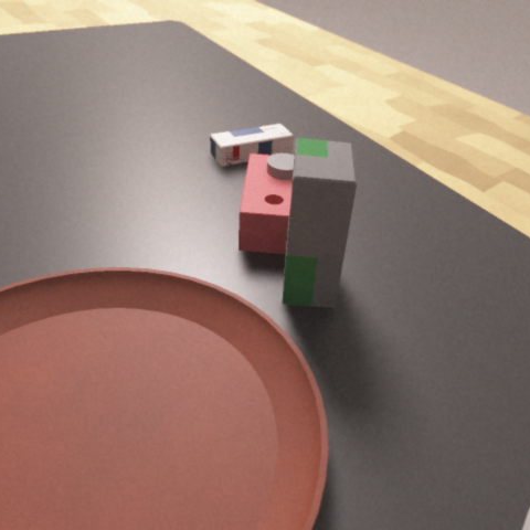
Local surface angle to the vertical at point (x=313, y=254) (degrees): 0 degrees
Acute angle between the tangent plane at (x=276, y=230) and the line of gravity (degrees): 0 degrees
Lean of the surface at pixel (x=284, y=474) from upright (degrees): 63 degrees
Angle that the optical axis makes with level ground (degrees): 39 degrees
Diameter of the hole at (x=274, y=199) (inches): 0.4 inches
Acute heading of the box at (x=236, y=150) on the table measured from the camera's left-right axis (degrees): 27 degrees
